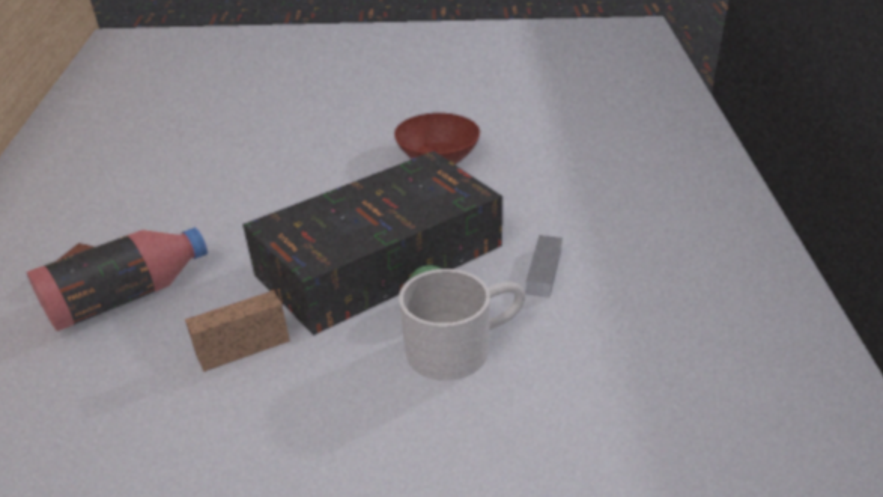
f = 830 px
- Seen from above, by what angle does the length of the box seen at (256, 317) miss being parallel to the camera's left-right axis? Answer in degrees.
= 28
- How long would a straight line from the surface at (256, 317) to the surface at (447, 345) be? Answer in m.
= 0.174
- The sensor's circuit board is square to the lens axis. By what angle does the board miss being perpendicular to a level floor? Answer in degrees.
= 35
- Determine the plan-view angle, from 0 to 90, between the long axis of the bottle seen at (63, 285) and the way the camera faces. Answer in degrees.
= 55
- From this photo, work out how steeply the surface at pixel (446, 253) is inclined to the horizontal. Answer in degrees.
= 90
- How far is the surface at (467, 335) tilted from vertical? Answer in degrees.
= 1
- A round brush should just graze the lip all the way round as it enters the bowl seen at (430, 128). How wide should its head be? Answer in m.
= 0.100
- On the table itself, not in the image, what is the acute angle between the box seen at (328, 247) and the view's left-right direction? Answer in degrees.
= 36
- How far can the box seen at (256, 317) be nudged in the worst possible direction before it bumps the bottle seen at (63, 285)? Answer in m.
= 0.094
